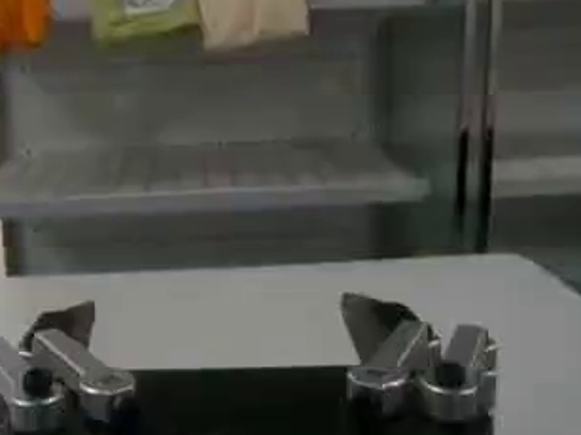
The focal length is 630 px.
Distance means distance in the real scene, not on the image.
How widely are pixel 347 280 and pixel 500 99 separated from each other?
1095 millimetres

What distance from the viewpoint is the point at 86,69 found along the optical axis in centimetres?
141.8

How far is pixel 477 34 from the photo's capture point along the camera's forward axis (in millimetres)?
1042

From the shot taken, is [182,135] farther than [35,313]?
Yes

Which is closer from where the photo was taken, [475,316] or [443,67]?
[475,316]

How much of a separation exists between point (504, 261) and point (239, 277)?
0.270 meters

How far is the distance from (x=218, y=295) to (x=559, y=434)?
0.968 feet

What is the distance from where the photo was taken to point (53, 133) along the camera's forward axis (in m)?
1.451

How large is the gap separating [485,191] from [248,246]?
2.073ft

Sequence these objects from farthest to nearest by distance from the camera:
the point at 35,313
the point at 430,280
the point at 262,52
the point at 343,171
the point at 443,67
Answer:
the point at 262,52, the point at 343,171, the point at 443,67, the point at 430,280, the point at 35,313

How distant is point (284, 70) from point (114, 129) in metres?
0.431

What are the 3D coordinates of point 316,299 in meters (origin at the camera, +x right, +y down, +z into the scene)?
(0.022, 0.074, 0.585)

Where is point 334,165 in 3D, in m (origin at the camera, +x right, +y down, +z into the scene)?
(0.086, -0.109, 1.326)

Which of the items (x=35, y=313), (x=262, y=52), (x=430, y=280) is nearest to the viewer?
(x=35, y=313)

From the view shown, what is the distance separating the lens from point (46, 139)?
1.452 m

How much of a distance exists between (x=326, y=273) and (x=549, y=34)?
1166mm

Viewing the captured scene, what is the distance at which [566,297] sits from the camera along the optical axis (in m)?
0.593

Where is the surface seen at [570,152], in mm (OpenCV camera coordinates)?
(598, -143, 1434)

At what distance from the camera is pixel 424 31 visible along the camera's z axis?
121.7 centimetres

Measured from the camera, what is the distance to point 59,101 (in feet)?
4.697

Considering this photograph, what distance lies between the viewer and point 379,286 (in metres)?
0.610

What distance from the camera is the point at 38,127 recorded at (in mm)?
1443

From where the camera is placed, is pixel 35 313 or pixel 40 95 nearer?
pixel 35 313
